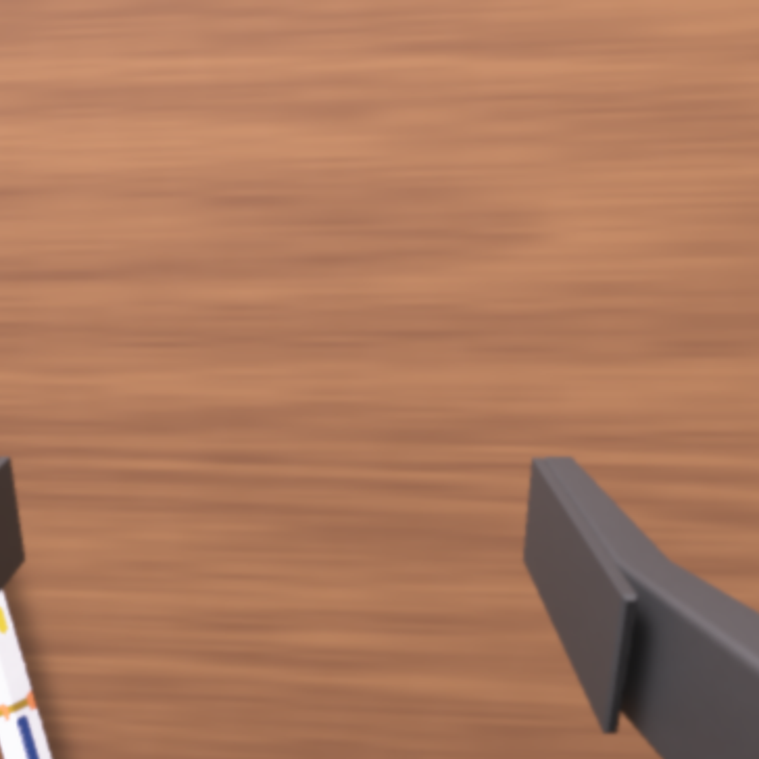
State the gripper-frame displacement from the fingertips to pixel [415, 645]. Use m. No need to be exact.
Right: 0.03 m, then down: 0.04 m, then forward: 0.02 m

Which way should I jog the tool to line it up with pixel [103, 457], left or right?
Left

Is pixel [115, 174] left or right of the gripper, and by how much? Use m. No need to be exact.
Left: 0.04 m

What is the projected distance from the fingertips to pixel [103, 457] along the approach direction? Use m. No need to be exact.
0.04 m

